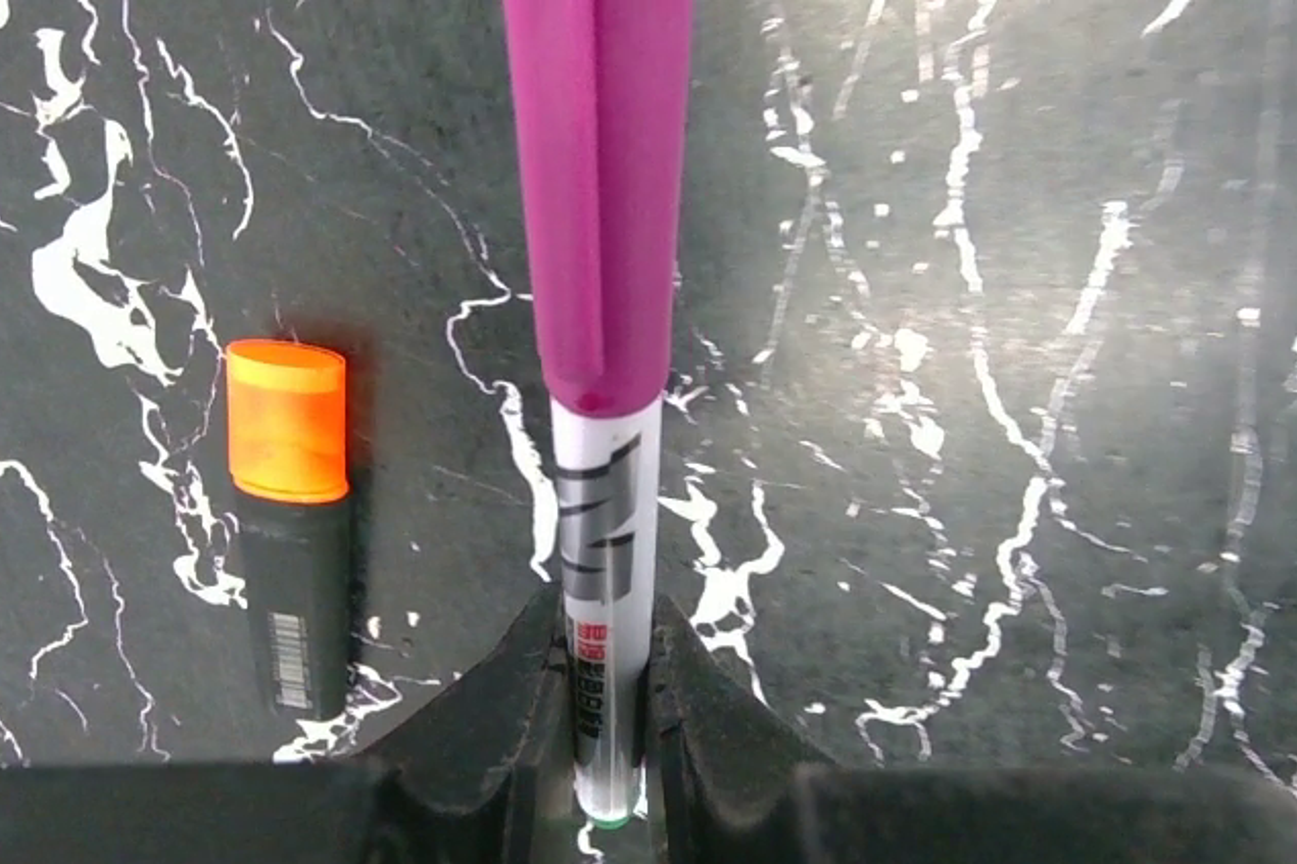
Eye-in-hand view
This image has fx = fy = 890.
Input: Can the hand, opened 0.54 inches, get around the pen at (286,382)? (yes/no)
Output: No
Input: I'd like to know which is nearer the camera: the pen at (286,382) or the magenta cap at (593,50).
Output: The magenta cap is closest.
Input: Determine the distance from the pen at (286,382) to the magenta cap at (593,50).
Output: approx 158 millimetres
